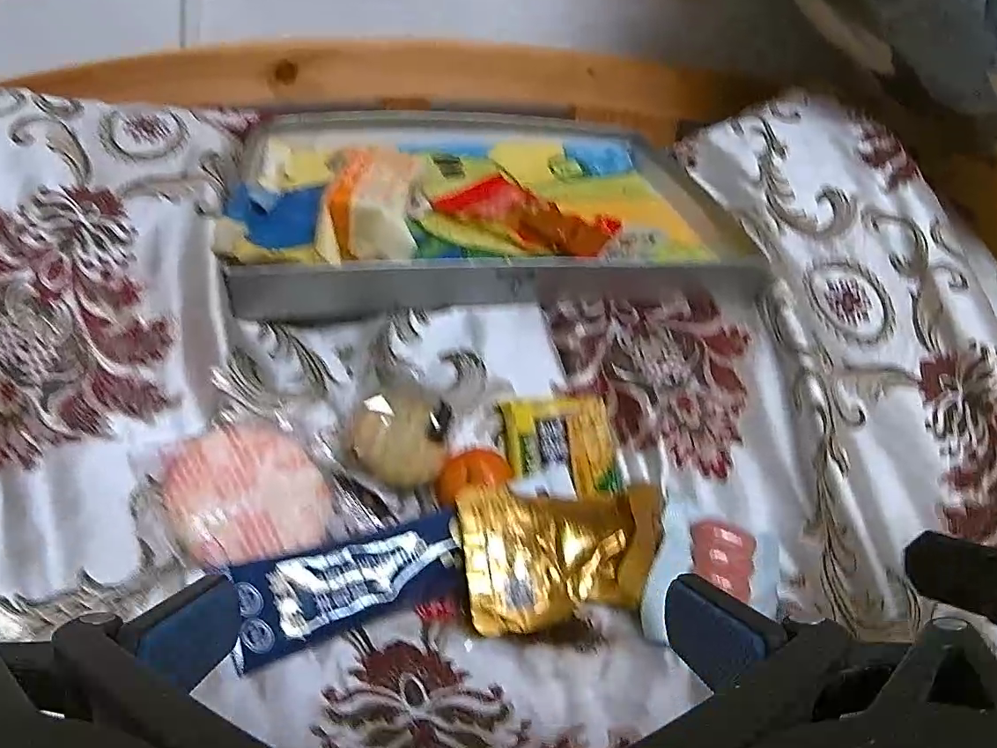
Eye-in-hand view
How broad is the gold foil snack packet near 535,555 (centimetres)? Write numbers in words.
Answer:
Five centimetres
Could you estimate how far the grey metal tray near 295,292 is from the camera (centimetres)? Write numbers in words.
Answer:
Thirty-six centimetres
